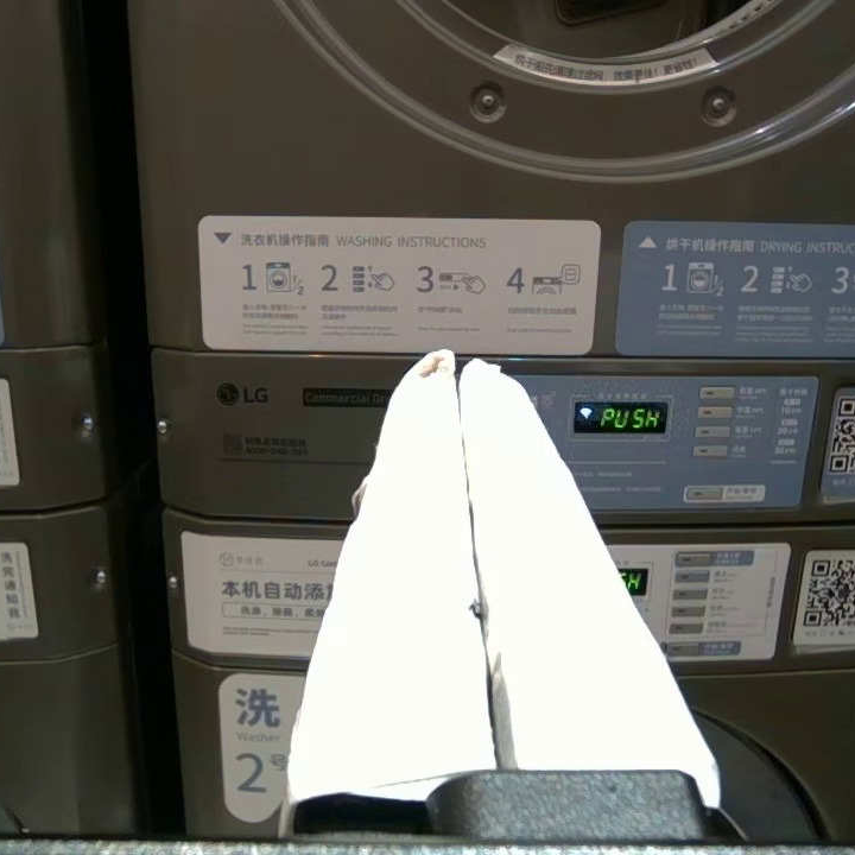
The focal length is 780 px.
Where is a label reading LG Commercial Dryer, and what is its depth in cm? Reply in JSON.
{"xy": [318, 283], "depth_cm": 56.0}
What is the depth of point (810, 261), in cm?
55.7
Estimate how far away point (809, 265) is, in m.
0.557
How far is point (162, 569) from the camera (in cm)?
70.9
